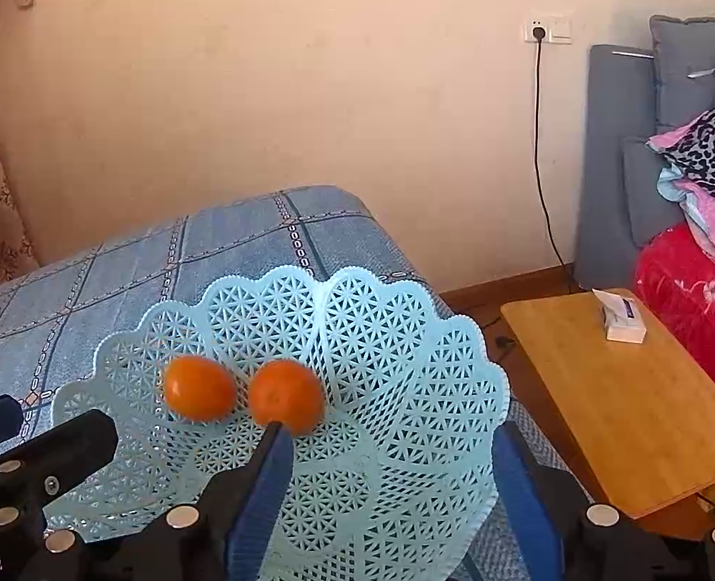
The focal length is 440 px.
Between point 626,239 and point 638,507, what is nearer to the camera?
point 638,507

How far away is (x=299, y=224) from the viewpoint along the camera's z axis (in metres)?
0.417

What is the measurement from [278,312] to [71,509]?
0.527ft

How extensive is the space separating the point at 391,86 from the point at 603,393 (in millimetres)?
889

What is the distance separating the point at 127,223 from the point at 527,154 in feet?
3.854

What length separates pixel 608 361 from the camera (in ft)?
2.643

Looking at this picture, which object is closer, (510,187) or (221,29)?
(221,29)

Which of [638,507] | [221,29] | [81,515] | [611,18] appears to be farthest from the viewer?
[611,18]

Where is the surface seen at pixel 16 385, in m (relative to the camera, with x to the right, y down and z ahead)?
(-0.294, 0.073, 0.285)

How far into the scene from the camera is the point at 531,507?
78 millimetres

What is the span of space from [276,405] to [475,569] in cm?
12.0

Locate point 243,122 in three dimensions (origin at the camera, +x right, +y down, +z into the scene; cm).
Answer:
(-28.9, -42.3, 102.4)

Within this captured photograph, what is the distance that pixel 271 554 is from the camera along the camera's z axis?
0.163 metres

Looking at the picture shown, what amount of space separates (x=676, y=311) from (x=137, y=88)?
1512 millimetres

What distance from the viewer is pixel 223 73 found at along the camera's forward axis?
0.950m

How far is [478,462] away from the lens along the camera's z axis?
0.151m

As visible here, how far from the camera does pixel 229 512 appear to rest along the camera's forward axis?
7.6 centimetres

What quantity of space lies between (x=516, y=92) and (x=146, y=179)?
1.044 meters

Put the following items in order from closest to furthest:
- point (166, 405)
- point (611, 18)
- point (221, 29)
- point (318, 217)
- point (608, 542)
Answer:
point (608, 542), point (166, 405), point (318, 217), point (221, 29), point (611, 18)

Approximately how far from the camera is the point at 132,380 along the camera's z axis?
0.219 m

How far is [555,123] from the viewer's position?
1195 millimetres

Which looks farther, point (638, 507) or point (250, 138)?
point (250, 138)

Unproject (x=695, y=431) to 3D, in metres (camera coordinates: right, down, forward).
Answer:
(0.634, 0.256, 0.614)
